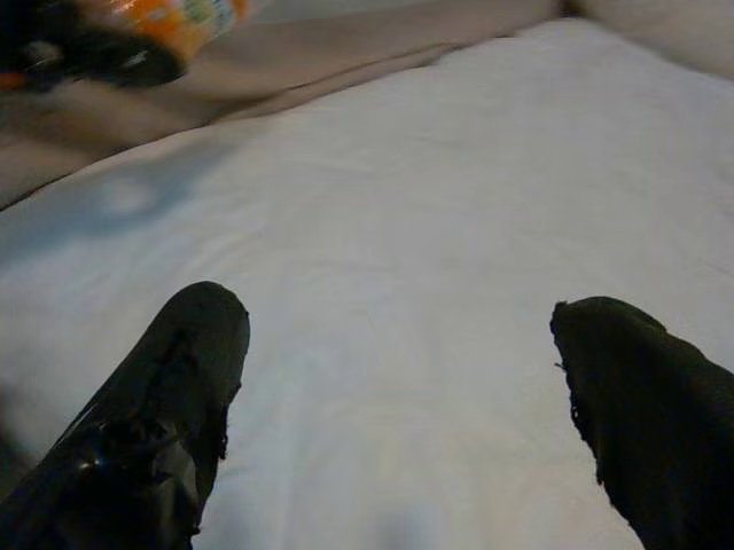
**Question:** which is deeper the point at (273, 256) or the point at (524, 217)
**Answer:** The point at (524, 217).

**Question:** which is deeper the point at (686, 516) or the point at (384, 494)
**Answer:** The point at (384, 494).

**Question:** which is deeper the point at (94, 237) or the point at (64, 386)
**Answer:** The point at (94, 237).

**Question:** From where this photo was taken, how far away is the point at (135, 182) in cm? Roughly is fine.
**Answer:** 37 centimeters.

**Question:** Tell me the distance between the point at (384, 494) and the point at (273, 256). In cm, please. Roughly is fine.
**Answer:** 18 centimeters.

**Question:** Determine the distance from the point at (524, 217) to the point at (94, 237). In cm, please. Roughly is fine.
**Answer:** 35 centimeters.

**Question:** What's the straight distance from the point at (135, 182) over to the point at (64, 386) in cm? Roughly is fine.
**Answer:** 17 centimeters.

